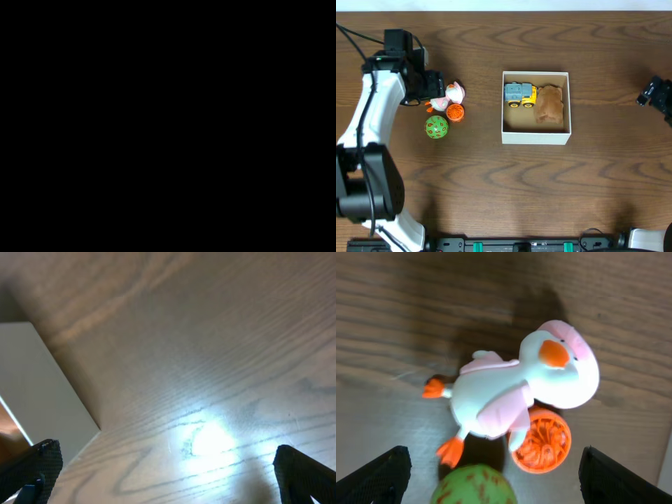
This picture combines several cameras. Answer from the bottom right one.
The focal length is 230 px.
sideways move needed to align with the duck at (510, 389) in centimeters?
1.3 centimetres right
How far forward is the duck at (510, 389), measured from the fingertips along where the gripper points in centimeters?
roughly 5.4 centimetres
